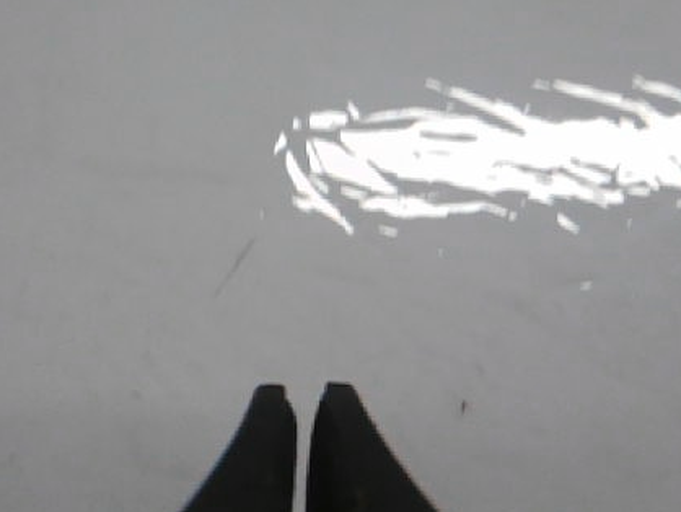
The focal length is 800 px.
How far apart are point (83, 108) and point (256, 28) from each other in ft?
0.176

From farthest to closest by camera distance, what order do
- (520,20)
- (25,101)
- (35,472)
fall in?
1. (520,20)
2. (25,101)
3. (35,472)

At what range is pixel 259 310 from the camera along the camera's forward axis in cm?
20.2

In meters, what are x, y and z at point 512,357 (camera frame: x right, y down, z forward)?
(0.043, 0.025, 0.205)

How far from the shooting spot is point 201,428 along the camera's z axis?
192 millimetres

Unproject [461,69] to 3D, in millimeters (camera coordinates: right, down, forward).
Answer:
(35, -54, 230)

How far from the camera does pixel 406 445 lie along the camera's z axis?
196mm

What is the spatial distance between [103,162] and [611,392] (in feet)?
0.466

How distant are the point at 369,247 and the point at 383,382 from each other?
35 millimetres

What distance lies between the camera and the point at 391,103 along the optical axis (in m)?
0.224

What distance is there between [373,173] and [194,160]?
0.158ft

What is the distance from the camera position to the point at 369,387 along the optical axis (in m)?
0.199

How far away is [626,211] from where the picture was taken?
8.72 inches

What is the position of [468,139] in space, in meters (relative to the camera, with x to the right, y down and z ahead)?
(0.035, -0.032, 0.223)

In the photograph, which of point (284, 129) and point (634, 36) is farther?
point (634, 36)

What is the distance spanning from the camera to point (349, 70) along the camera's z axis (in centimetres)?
22.5

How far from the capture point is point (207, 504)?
82mm

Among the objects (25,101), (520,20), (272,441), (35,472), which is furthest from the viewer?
(520,20)

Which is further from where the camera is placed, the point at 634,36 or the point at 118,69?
the point at 634,36

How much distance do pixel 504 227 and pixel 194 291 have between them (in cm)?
8.3

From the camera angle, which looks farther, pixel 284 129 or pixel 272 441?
pixel 284 129

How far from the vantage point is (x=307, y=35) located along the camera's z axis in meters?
0.227

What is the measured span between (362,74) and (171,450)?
11.3 centimetres
